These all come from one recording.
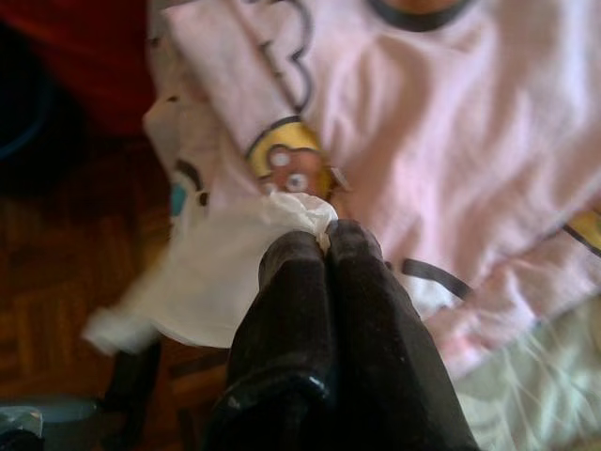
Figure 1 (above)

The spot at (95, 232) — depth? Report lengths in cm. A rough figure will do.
~78 cm
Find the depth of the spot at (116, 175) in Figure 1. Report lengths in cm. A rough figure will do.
~80 cm
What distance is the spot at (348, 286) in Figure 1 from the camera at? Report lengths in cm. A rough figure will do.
~7 cm
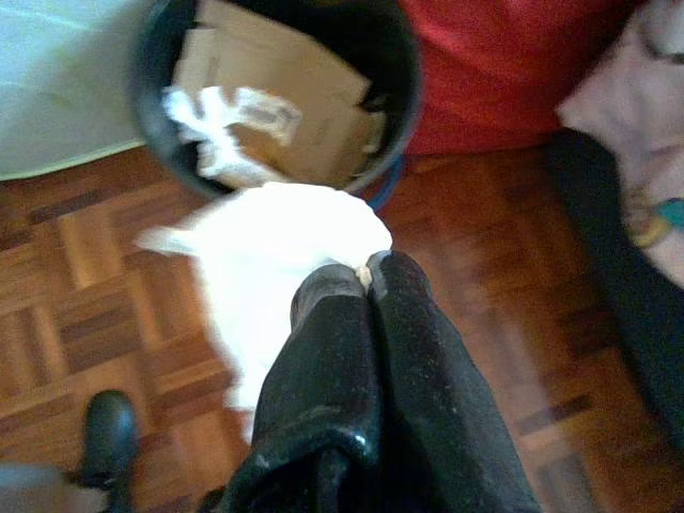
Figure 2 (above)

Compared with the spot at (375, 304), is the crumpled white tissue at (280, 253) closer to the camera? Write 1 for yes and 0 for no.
0
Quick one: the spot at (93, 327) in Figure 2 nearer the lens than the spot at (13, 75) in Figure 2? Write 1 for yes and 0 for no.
0
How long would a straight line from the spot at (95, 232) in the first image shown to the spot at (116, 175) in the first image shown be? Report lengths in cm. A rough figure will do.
~13 cm
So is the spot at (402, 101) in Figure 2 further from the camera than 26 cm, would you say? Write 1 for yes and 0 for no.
1
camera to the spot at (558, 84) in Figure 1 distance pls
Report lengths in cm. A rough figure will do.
~23 cm
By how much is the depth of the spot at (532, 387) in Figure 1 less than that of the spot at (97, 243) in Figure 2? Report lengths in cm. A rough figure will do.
42 cm
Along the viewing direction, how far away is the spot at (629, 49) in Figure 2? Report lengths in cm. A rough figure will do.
~42 cm
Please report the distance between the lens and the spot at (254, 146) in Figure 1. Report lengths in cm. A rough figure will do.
~24 cm
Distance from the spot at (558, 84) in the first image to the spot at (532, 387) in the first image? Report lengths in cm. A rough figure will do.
~20 cm
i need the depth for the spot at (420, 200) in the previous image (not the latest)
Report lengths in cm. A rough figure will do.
~23 cm
